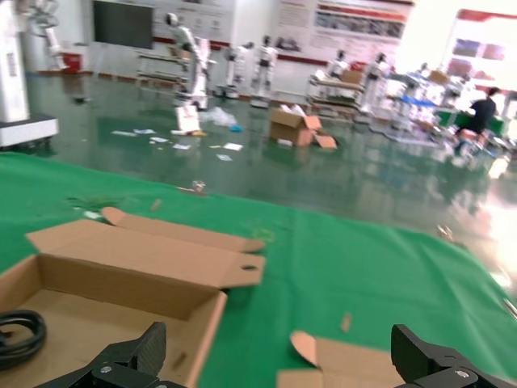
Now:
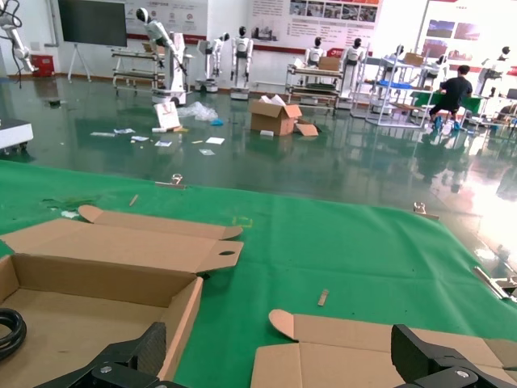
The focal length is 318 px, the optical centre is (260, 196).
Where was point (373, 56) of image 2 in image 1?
[396, 71]
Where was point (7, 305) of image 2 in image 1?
[29, 305]
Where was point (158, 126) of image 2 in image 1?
[178, 129]
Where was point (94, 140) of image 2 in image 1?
[114, 138]
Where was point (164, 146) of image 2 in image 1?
[182, 149]
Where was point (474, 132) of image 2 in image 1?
[496, 154]
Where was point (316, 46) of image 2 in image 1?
[338, 59]
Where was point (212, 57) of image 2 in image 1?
[234, 64]
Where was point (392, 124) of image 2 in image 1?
[411, 140]
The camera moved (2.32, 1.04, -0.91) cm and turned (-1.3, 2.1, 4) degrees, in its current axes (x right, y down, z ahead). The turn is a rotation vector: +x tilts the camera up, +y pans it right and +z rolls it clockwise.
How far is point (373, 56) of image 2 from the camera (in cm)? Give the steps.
In image 1: (396, 71)
Lens distortion: small
With the camera's turn undone = (396, 71) rotated by (1.3, -2.1, -4) degrees = (374, 56)
Shift in x = 374 - 373 = 1 px, too small to triangulate
Depth: about 594.4 cm
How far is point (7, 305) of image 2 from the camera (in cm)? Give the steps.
In image 1: (29, 305)
Lens distortion: small
With the camera's turn undone = (29, 305) rotated by (1.3, -2.1, -4) degrees = (21, 316)
Shift in x = 21 - 7 = 14 px
Pixels from centre = 21 - 260 = -239 px
Depth = (focal length * move right - pixels from centre * move ahead) / shift = (318 * 2.32 - (-239) * (-0.91)) / 14 = (737.76 - 217.49) / 14 = 520.27 / 14 = 37.2 cm
